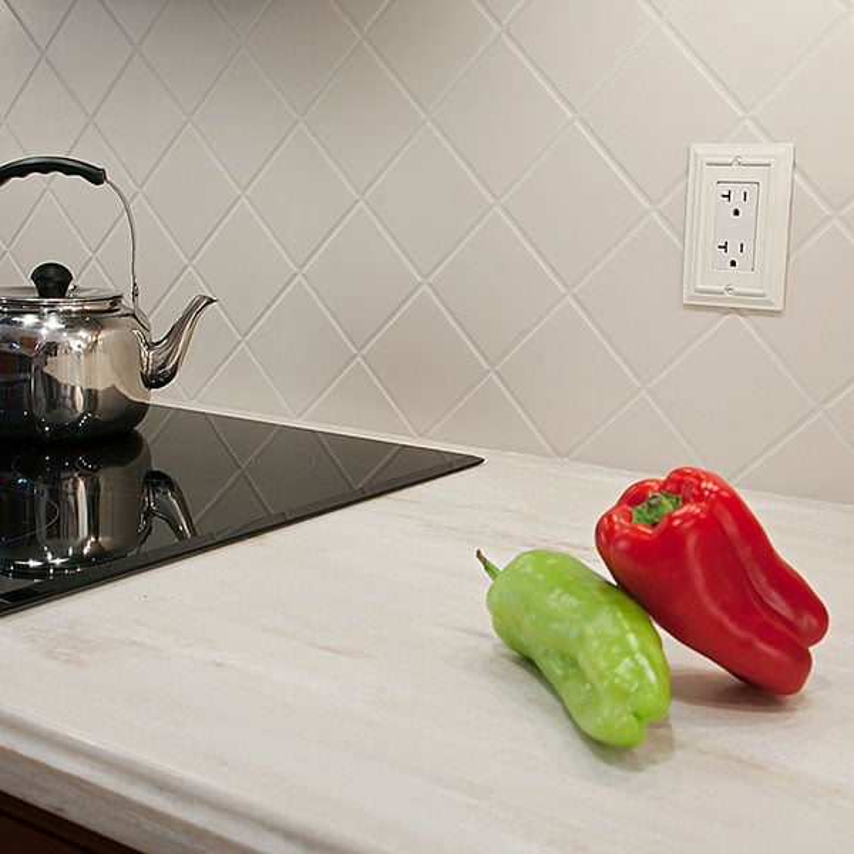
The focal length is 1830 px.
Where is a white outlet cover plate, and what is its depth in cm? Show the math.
Location: (767, 225)
Edge pixels: (732, 308), (745, 143)
Span in pixels = √((745 - 732)² + (308 - 143)²) = 166 px
Real span ≈ 11.7 cm
Distance from the camera = focal length × real span / span in pixels = 1830 × 11.7 / 166 = 129.0 cm
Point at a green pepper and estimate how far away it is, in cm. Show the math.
Location: (582, 642)
Edge pixels: (478, 551), (652, 719)
Span in pixels = √((652 - 478)² + (719 - 551)²) = 242 px
Real span ≈ 11.5 cm
Distance from the camera = focal length × real span / span in pixels = 1830 × 11.5 / 242 = 87.0 cm
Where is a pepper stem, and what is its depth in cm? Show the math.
Location: (655, 508)
Edge pixels: (632, 521), (681, 496)
Span in pixels = √((681 - 632)² + (521 - 496)²) = 55 px
Real span ≈ 2.7 cm
Distance from the camera = focal length × real span / span in pixels = 1830 × 2.7 / 55 = 89.8 cm
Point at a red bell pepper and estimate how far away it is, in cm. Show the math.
Location: (713, 578)
Edge pixels: (625, 493), (807, 669)
Span in pixels = √((807 - 625)² + (669 - 493)²) = 253 px
Real span ≈ 12.3 cm
Distance from the camera = focal length × real span / span in pixels = 1830 × 12.3 / 253 = 89.0 cm
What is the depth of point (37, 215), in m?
1.79
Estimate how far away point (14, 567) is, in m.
1.09
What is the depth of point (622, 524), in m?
0.89
